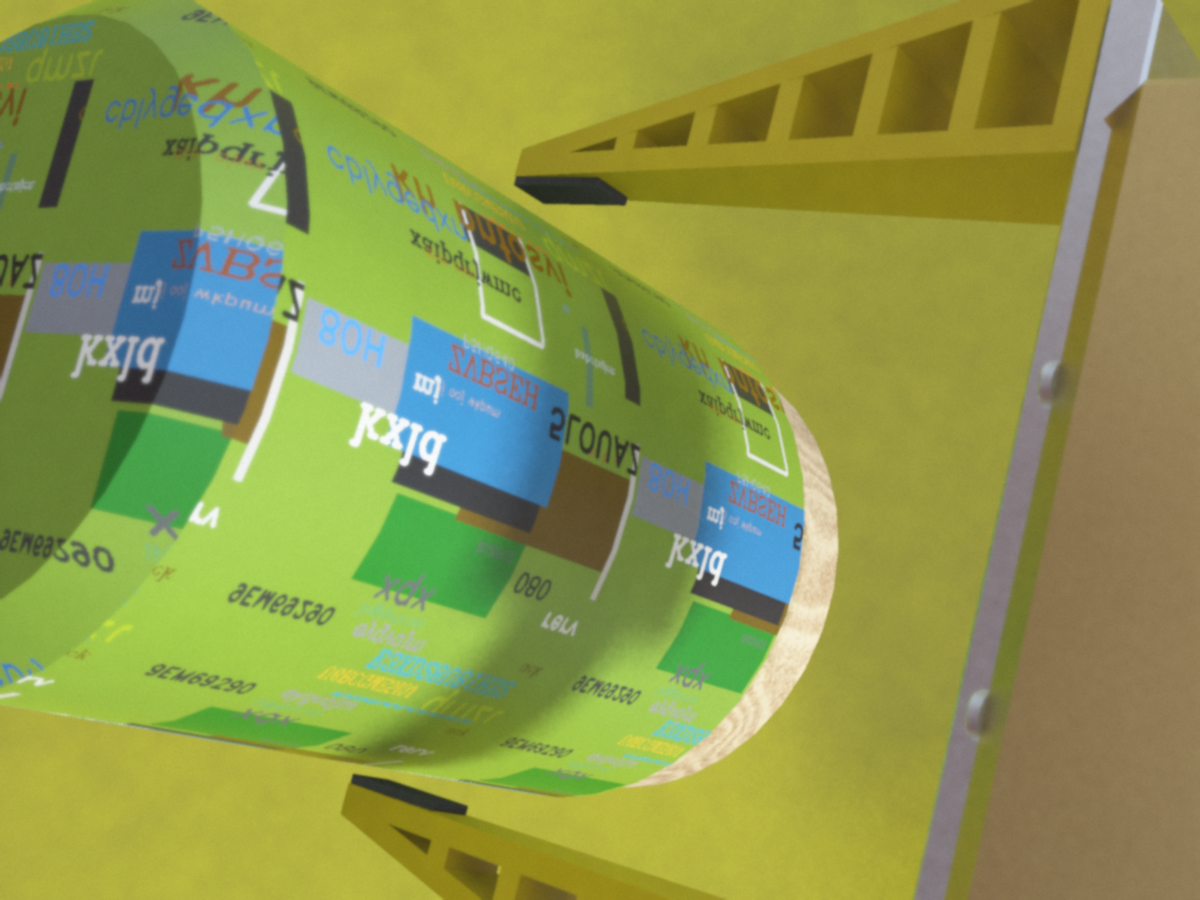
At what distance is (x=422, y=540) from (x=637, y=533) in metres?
0.039

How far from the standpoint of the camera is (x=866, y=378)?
148.4cm

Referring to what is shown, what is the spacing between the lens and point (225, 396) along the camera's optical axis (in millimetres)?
162

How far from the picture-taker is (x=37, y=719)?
1.371 meters

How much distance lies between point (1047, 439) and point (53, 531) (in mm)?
101

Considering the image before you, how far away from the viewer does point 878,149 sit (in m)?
0.192

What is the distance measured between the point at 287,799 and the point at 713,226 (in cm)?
64.7

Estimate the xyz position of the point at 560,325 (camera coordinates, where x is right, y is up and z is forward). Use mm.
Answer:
(-5, 16, 207)

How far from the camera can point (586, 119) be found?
1560 millimetres

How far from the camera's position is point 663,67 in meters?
1.580

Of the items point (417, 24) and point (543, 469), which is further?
point (417, 24)

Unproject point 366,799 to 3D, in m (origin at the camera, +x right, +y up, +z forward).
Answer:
(-0.031, -0.047, 0.218)

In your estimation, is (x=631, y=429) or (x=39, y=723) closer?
(x=631, y=429)

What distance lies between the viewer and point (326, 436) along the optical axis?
0.172m

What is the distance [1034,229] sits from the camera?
1535 millimetres

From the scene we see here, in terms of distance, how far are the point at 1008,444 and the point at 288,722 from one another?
1.332 meters

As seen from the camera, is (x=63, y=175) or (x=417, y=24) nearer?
(x=63, y=175)
